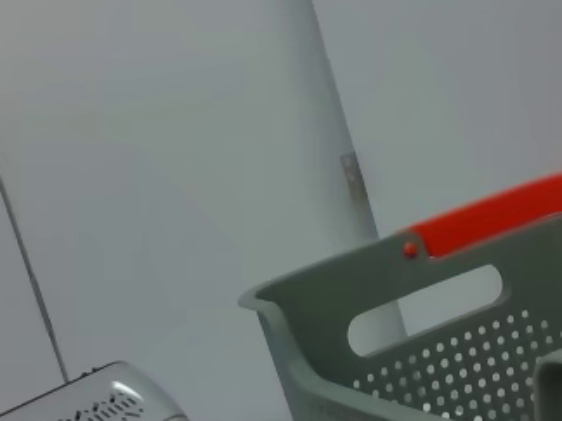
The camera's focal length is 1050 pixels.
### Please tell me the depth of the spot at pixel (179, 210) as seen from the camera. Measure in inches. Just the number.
35.2

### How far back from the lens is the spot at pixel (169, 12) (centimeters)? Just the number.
88.7

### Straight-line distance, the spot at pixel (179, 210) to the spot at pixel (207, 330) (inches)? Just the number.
4.2

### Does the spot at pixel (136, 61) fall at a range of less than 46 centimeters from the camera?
no

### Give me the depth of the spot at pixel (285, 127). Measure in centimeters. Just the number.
92.8

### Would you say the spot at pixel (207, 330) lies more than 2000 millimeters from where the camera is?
no

